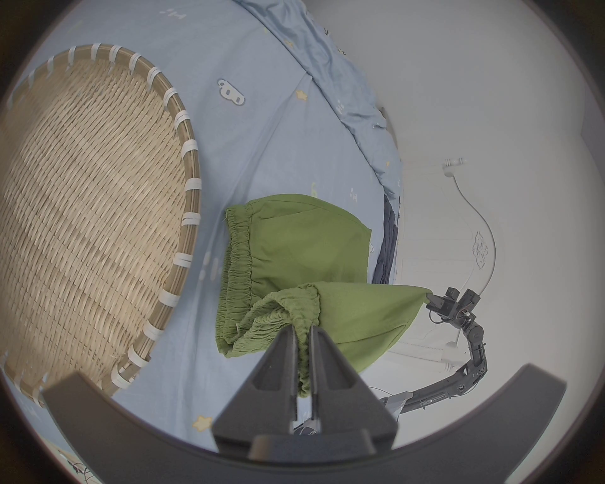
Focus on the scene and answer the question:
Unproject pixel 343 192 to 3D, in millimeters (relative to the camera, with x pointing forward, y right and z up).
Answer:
(423, 111, 134)

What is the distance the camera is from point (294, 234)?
25.4 cm

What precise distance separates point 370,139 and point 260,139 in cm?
49.9

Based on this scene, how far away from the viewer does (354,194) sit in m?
0.478

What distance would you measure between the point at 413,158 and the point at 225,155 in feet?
5.027

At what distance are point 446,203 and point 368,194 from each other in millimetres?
807

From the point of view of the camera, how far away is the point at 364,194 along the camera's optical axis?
545 millimetres

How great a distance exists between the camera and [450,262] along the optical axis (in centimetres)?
78.1

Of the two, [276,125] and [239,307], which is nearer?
[239,307]

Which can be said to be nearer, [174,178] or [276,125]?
[174,178]

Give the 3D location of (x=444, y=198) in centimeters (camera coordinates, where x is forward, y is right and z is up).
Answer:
(89.2, 99.3, 30.8)

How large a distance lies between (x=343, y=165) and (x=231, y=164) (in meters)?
0.337

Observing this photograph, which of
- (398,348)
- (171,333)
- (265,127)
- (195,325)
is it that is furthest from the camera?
(398,348)

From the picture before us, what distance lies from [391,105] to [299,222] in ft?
5.374

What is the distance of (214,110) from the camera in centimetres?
16.4

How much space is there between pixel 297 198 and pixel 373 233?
17.84 inches

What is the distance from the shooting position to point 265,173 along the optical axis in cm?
23.4

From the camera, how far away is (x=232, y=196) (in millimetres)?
194

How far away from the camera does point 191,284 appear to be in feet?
0.509

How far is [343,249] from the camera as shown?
0.372m

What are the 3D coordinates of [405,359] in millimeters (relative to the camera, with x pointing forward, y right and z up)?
(758, 631, -718)

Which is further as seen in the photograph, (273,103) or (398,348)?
(398,348)

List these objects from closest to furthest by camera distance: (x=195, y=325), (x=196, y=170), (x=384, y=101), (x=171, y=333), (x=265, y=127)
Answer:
(x=196, y=170), (x=171, y=333), (x=195, y=325), (x=265, y=127), (x=384, y=101)
